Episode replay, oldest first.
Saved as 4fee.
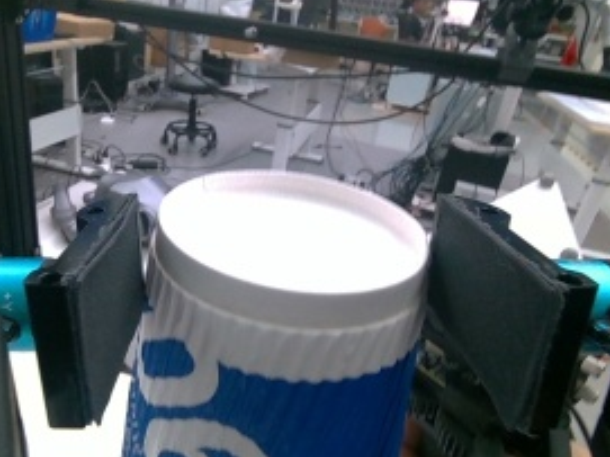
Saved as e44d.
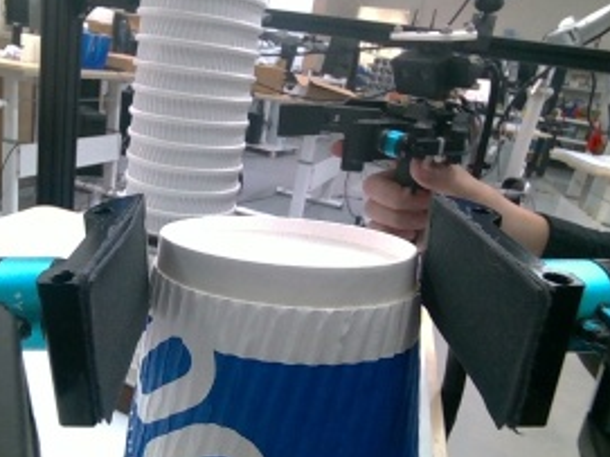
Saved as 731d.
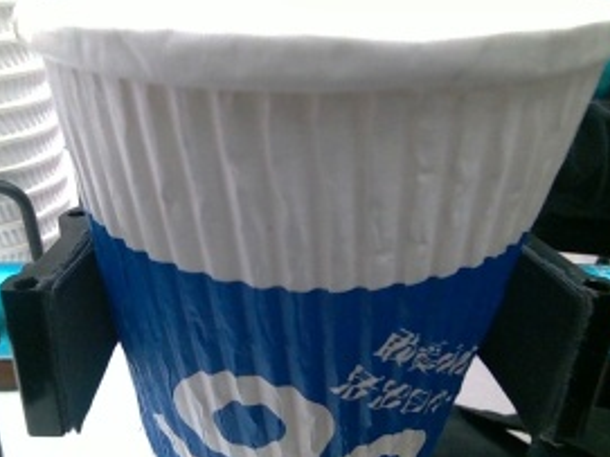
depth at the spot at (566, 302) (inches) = 3
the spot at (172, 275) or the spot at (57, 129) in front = spot at (172, 275)
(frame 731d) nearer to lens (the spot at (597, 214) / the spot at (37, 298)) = spot at (37, 298)
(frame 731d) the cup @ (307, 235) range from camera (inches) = 2
